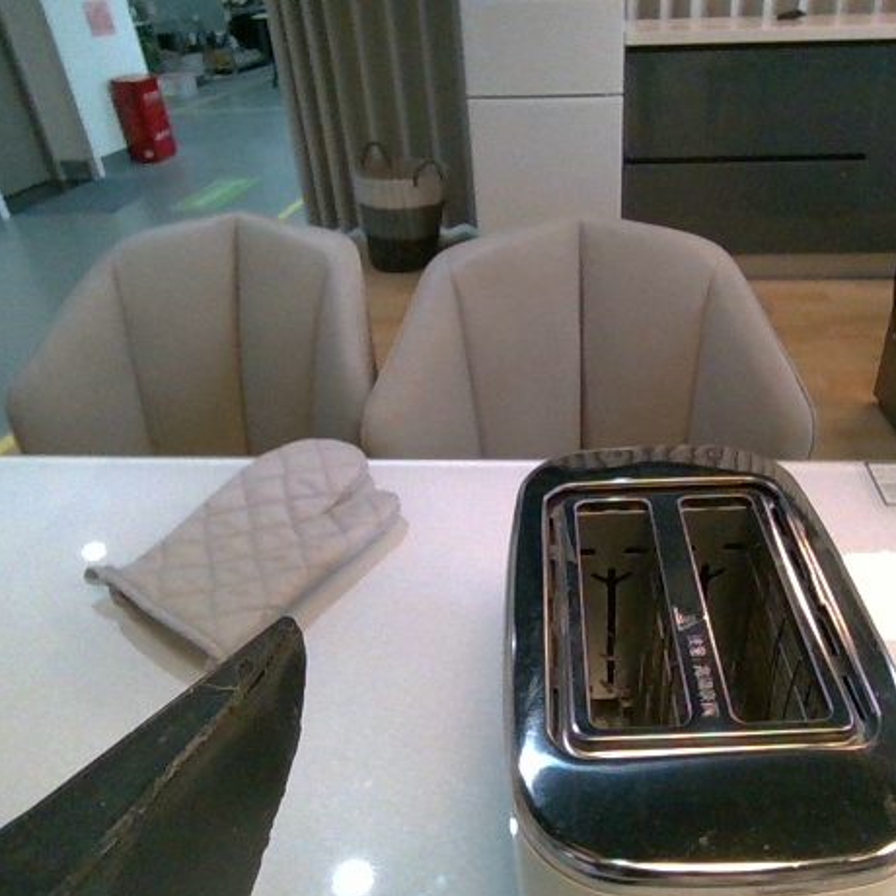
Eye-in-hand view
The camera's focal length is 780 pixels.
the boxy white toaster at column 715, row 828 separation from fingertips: 18.0 centimetres
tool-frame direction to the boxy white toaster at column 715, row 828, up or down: down
